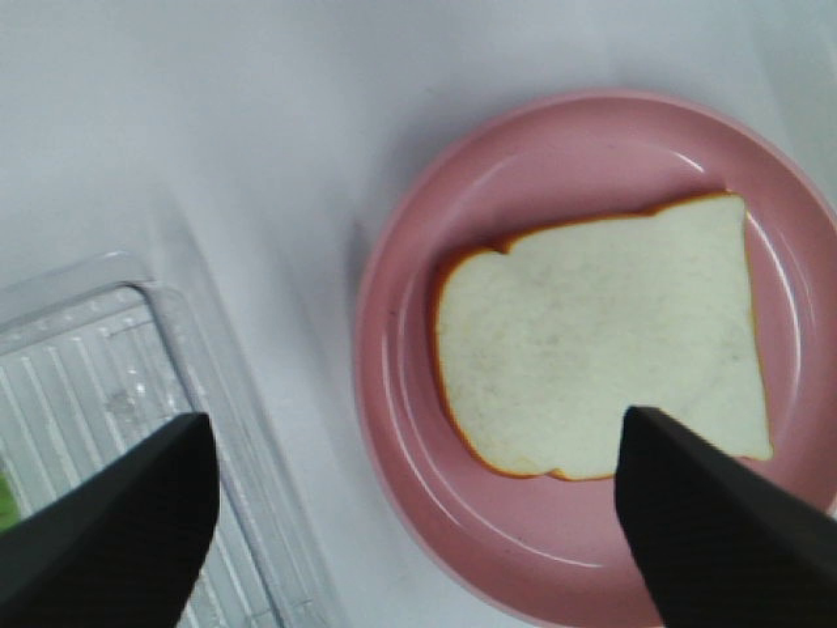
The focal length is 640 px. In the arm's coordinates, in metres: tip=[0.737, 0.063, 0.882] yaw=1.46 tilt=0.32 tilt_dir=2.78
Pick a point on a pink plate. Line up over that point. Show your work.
Pink plate: pixel (407, 433)
Where the gripper would land: (379, 346)
Error right in the picture ~ 0.012 m
Error up in the picture ~ -0.037 m
Picture right, in the arm's axes = (cos(yaw), sin(yaw)) = (cos(1.46), sin(1.46)) = (0.111, 0.994)
Picture up, in the arm's axes = (-sin(yaw), cos(yaw)) = (-0.994, 0.111)
Move = error right * picture right + error up * picture up = 0.012 * (0.111, 0.994) + (-0.037) * (-0.994, 0.111) = (0.038, 0.008) m
Goal = tip + move = (0.737, 0.063) + (0.038, 0.008) = (0.775, 0.071) m
Length of the move = sqrt(0.038**2 + 0.008**2) = 0.039 m
Lined up before the move (within 0.02 m)? 0.039 >= 0.02, so no
